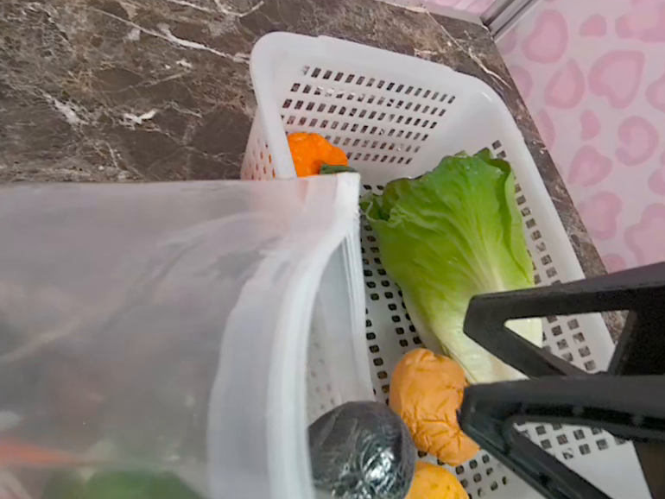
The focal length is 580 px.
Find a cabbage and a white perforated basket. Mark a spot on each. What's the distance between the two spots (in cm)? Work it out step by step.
Cabbage: at (445, 221), depth ~ 41.6 cm
White perforated basket: at (399, 110), depth ~ 48.6 cm
Offset across the image ~ 9.0 cm
Depth offset = 48.6 - 41.6 = 7.0 cm
Total distance = sqrt(offset across the image**2 + depth offset**2) = sqrt(9.0**2 + 7.0**2) = 11.4 cm
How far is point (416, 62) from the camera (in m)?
0.466
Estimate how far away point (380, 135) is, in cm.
49.8
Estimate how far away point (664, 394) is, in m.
0.154
